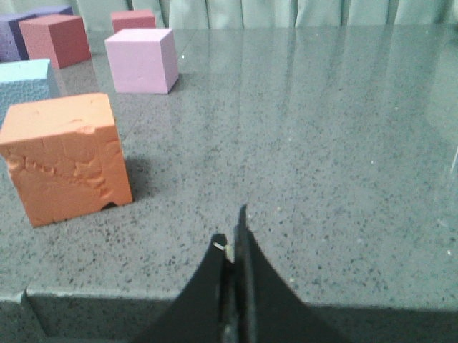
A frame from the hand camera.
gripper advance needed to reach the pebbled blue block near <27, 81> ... 19.6 cm
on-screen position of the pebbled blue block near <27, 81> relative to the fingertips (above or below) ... above
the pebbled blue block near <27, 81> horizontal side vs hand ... left
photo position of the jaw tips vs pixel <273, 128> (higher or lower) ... lower
